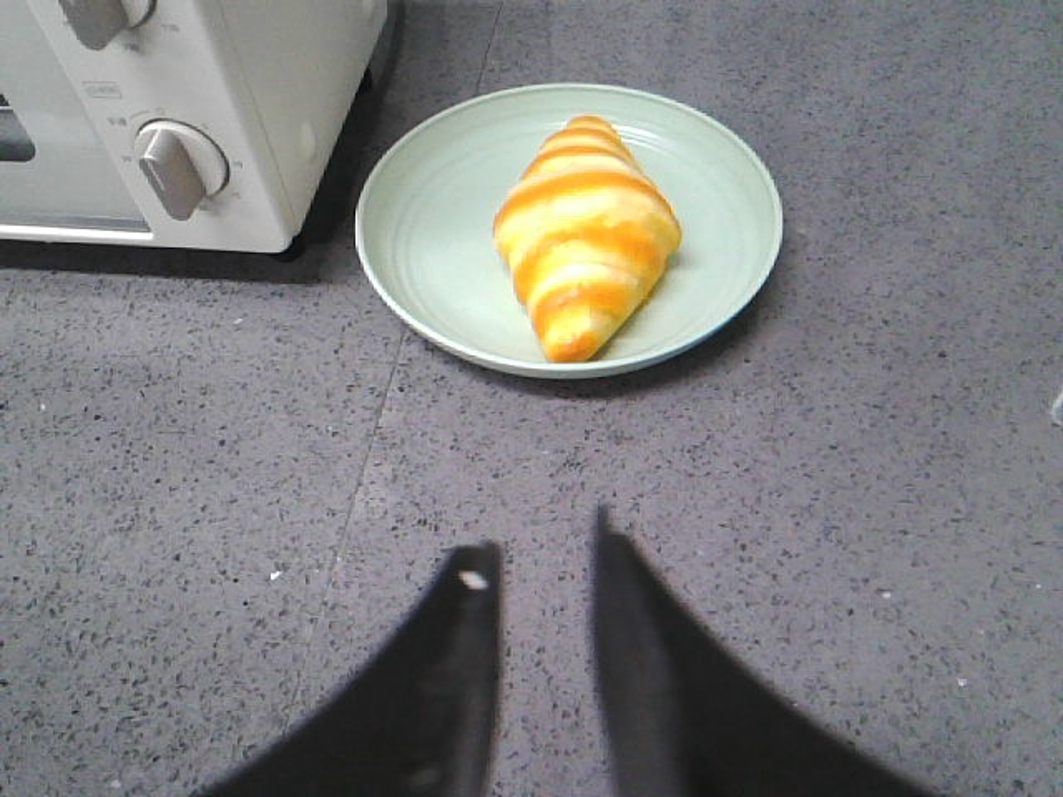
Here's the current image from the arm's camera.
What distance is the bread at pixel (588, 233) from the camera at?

~34 cm.

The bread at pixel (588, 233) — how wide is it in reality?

~7 cm.

